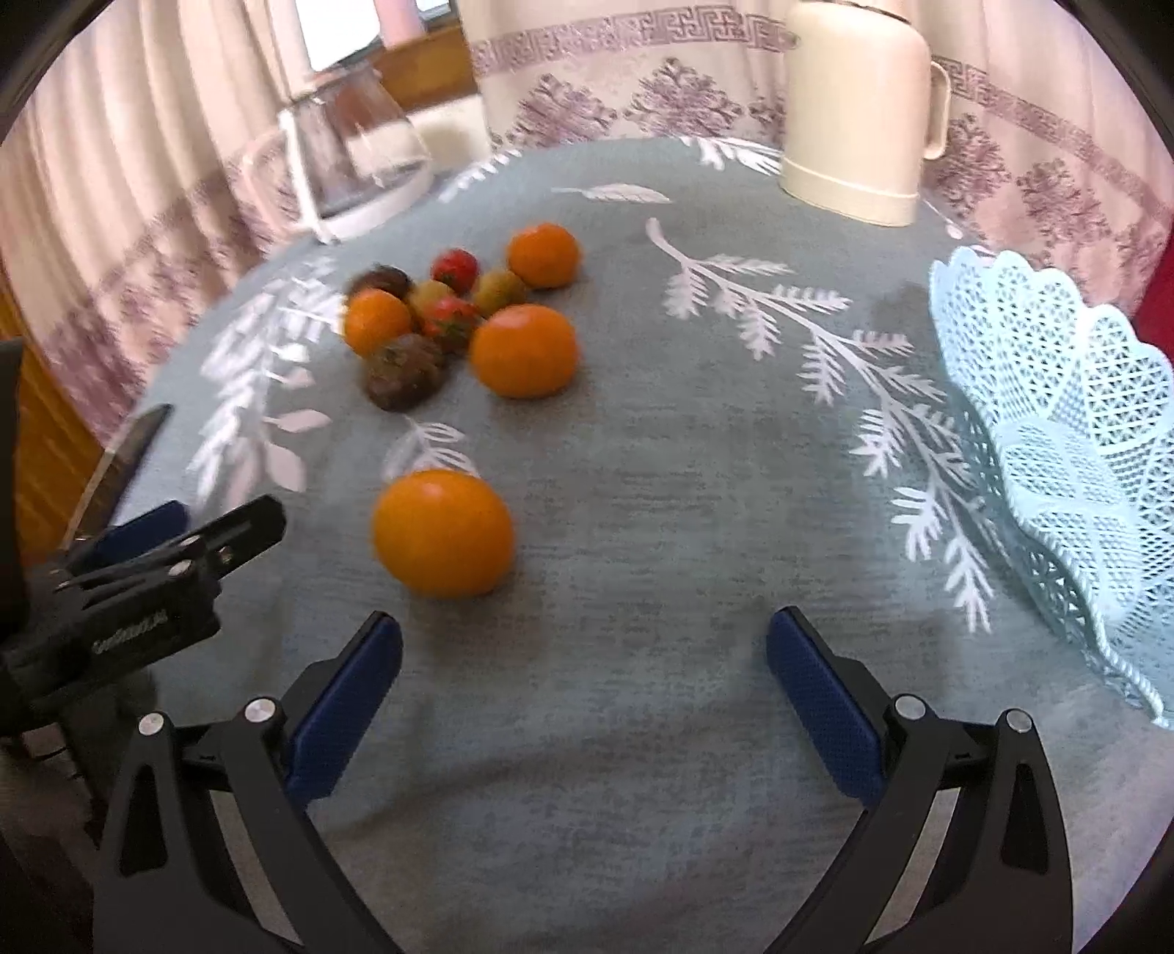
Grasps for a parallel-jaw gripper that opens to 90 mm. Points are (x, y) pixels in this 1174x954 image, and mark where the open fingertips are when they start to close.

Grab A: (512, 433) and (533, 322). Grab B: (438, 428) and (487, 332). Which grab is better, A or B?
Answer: A

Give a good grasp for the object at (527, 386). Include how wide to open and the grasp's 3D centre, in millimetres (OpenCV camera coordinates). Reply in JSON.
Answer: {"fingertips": [[456, 415], [591, 326]], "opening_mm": 70, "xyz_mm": [-22, -47, 176]}

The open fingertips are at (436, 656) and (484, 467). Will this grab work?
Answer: Yes

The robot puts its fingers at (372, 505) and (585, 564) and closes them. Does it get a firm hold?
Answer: Yes

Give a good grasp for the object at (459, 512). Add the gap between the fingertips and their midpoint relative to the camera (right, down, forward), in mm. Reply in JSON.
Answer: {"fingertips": [[344, 583], [580, 516]], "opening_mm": 80, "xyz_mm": [-39, 21, 130]}

